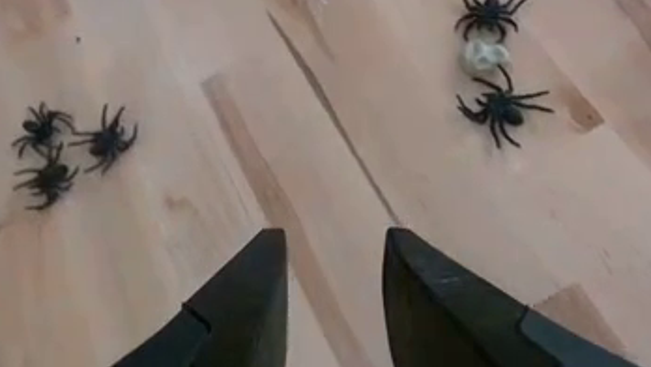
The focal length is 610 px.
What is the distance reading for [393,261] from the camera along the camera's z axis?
0.10m

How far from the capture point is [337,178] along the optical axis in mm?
249

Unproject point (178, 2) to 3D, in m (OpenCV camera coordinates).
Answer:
(-0.073, -0.090, 0.297)

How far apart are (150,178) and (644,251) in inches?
7.72

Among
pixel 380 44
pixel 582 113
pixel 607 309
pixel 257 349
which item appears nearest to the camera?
pixel 257 349

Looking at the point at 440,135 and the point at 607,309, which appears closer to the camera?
the point at 607,309

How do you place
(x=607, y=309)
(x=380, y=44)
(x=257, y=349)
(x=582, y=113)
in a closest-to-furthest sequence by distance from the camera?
(x=257, y=349)
(x=607, y=309)
(x=582, y=113)
(x=380, y=44)

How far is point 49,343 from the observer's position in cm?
25.3

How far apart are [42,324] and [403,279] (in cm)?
21.6

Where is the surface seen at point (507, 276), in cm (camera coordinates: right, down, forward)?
(6.5, 3.3, 22.3)

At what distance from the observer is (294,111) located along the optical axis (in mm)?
263

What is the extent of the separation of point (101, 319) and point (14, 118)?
118 mm

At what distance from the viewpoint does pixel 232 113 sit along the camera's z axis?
269 mm

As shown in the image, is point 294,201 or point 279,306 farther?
point 294,201

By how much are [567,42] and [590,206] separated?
0.224 feet

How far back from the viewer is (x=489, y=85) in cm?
24.5

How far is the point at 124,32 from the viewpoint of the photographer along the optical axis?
29.8 cm

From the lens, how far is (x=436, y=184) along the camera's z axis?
0.786 feet

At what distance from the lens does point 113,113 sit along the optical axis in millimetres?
284

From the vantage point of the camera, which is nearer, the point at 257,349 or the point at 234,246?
the point at 257,349

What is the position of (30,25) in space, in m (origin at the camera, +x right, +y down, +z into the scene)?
(-0.158, -0.085, 0.315)

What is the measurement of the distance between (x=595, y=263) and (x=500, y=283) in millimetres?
33

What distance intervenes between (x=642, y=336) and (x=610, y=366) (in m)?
0.16
